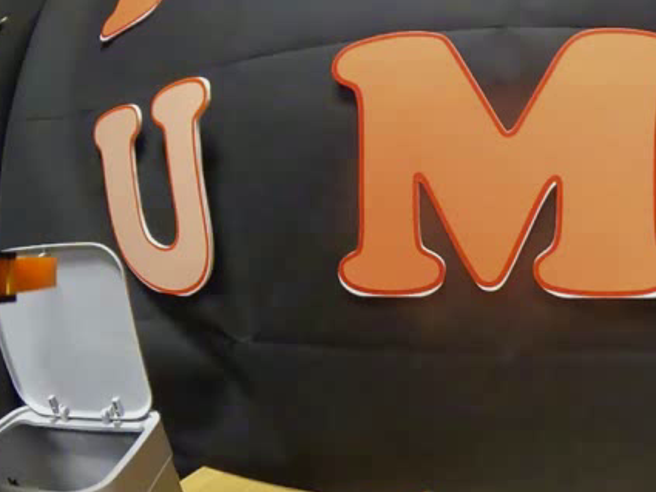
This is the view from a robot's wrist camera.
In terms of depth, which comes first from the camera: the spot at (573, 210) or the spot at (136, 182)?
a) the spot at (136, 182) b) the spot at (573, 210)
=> b)
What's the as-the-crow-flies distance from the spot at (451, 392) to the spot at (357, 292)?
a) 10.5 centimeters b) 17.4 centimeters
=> b)
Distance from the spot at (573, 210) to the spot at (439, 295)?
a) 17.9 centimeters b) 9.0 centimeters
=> a)
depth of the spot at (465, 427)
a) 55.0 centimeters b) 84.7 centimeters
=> a)
